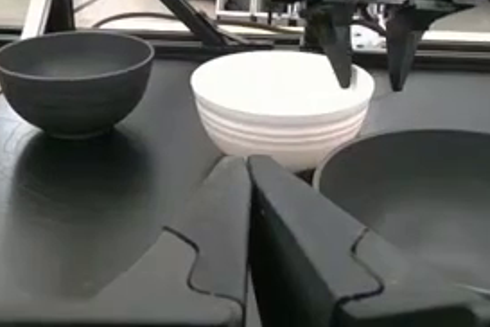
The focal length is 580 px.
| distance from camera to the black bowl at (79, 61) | 59.4 cm |
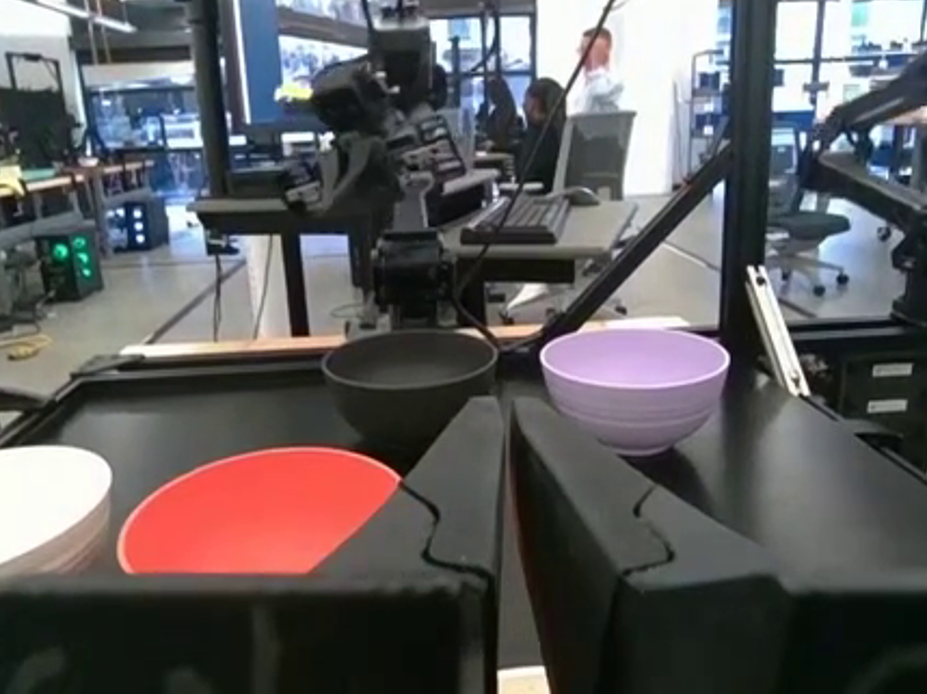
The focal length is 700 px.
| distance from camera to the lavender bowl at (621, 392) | 51.4 cm |
